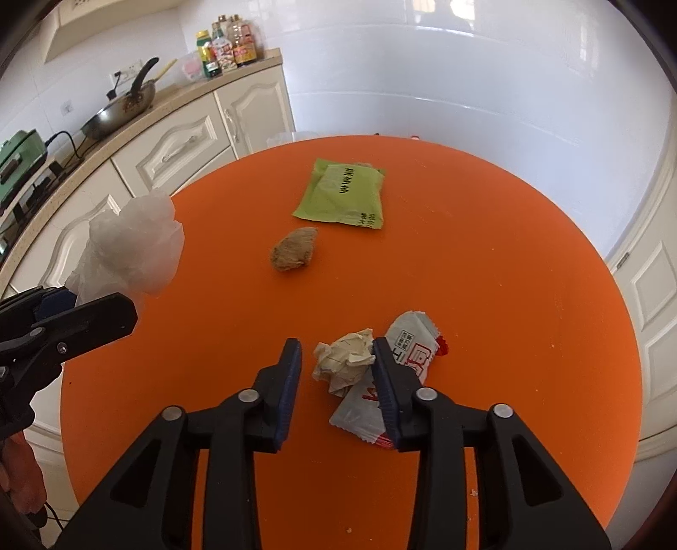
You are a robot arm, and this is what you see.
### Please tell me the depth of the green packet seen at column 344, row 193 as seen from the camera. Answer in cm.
Somewhere near 21.4 cm.

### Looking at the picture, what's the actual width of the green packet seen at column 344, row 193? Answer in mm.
Around 66 mm, I'd say.

